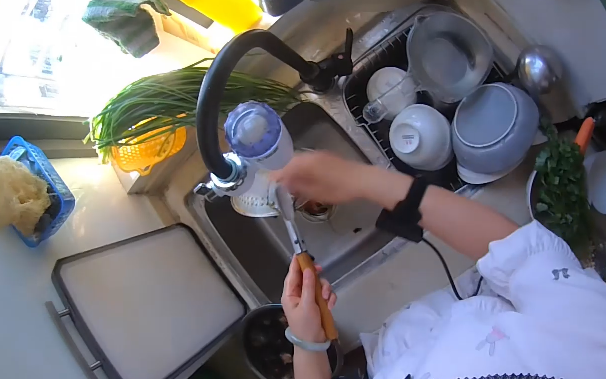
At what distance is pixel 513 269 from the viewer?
0.262m

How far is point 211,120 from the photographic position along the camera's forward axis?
298 millimetres

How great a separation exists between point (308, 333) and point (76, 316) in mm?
359

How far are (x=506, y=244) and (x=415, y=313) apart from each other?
20.5 centimetres

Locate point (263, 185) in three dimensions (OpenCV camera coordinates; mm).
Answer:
(-64, -6, 491)

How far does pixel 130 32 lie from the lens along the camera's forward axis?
0.332 m

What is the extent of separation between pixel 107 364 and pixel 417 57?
0.754 meters

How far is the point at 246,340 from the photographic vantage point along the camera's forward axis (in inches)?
23.24

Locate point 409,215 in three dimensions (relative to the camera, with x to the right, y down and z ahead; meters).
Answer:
(0.152, 0.037, 0.418)

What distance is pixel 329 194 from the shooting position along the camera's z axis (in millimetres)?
407

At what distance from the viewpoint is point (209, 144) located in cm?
30.9

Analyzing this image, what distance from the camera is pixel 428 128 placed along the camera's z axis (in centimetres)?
50.9

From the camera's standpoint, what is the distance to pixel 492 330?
0.766 feet

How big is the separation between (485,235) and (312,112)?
1.874 feet

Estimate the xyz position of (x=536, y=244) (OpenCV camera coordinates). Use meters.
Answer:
(0.251, 0.058, 0.255)

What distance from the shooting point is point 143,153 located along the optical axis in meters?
0.602
